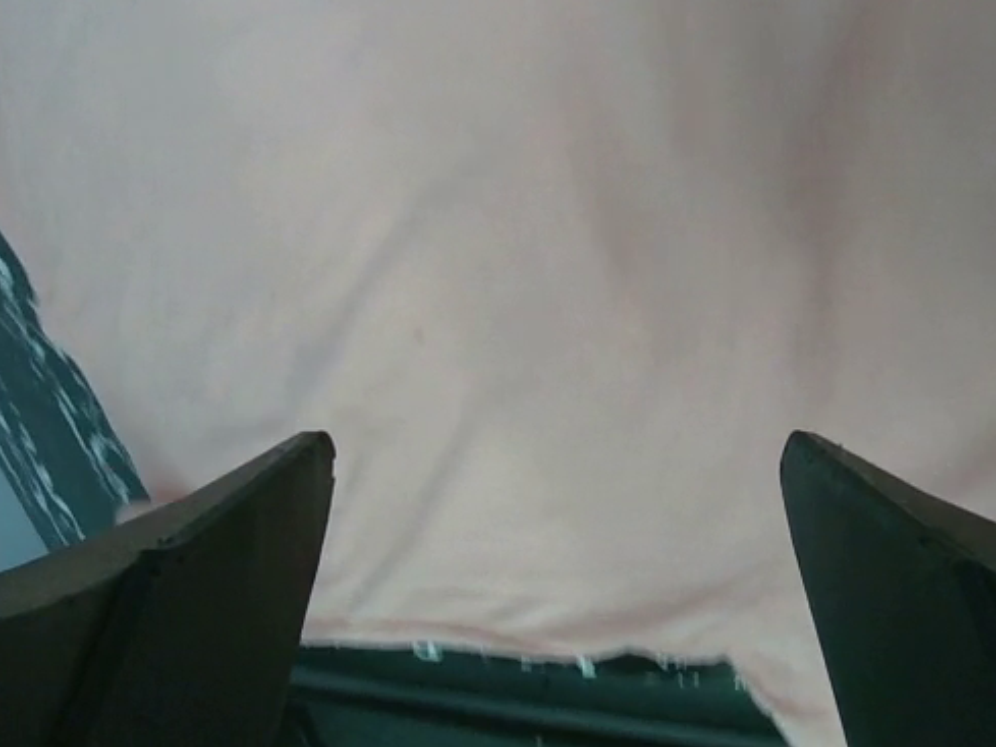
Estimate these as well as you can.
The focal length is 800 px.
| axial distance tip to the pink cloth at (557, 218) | 10.7 cm |
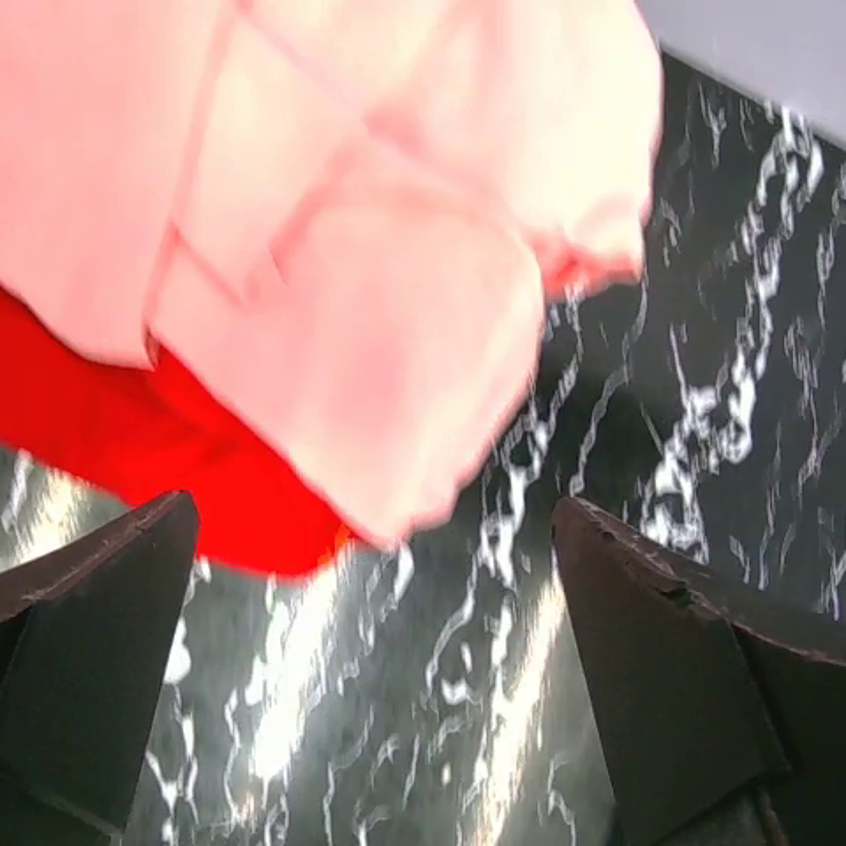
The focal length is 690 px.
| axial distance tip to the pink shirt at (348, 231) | 12.2 cm |
